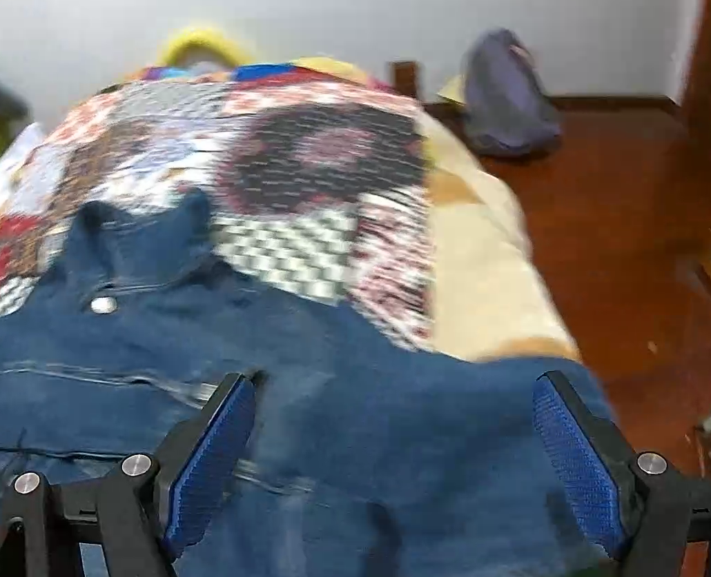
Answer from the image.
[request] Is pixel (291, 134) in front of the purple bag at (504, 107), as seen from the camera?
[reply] yes
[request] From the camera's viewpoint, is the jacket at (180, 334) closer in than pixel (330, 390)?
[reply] no
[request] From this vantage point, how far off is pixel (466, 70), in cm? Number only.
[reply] 138.9
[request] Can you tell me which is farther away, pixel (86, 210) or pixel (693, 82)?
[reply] pixel (693, 82)
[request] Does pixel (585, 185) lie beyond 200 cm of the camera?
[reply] no
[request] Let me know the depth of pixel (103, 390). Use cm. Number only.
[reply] 32.4
